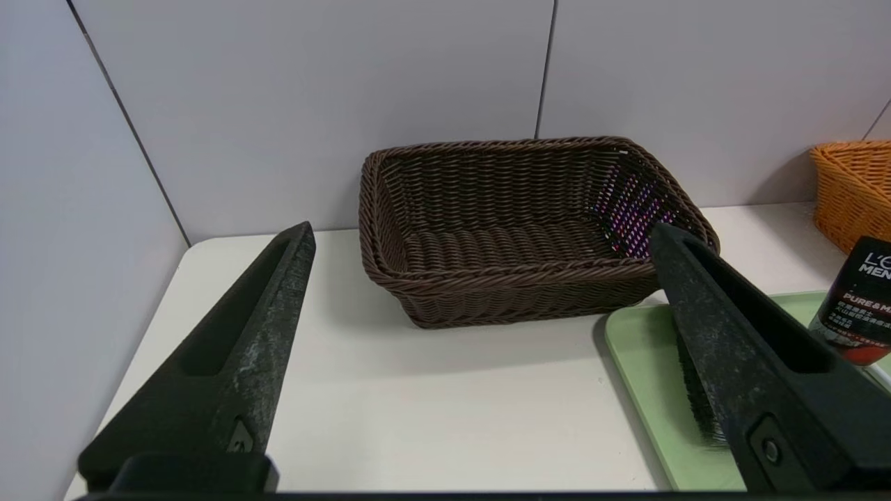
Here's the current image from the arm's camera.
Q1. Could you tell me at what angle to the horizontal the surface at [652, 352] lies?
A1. 1 degree

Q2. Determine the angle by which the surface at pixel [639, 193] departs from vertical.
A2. 13 degrees

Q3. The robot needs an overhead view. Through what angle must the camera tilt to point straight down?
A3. 49 degrees

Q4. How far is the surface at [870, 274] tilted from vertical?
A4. 12 degrees

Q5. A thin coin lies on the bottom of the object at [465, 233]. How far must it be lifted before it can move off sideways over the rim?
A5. 0.10 metres

